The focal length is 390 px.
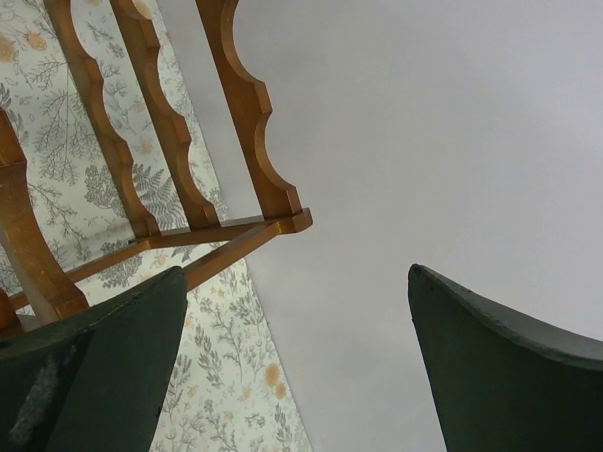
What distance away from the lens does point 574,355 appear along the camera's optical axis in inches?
2.53

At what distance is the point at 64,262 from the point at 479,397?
0.46m

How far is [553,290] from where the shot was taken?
0.43m

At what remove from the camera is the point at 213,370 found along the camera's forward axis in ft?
1.95

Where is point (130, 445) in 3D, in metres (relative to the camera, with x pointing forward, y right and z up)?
(0.100, -0.044, -0.057)

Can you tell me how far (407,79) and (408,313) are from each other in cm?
30.5

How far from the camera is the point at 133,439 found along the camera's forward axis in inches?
4.00

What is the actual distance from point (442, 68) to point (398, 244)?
21.6cm

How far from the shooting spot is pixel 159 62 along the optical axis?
57.4 cm

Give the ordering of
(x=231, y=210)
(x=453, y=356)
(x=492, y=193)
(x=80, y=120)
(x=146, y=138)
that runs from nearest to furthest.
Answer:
1. (x=453, y=356)
2. (x=492, y=193)
3. (x=80, y=120)
4. (x=146, y=138)
5. (x=231, y=210)

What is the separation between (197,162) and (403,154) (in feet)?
1.05

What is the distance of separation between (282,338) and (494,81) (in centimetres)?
51.6

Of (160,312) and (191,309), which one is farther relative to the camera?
(191,309)

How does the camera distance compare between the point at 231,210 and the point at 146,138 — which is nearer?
the point at 146,138

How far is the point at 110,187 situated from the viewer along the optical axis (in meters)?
0.49

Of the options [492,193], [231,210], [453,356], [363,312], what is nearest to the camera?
[453,356]

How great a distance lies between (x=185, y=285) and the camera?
0.15 metres

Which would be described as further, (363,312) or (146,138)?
(363,312)

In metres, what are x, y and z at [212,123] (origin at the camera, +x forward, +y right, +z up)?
(0.607, -0.138, 0.159)

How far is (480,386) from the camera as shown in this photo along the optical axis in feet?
0.30

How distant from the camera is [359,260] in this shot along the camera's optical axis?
0.55 m

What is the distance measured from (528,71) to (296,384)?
0.61 metres

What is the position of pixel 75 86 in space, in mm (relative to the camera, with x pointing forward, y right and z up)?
(467, -273, 168)
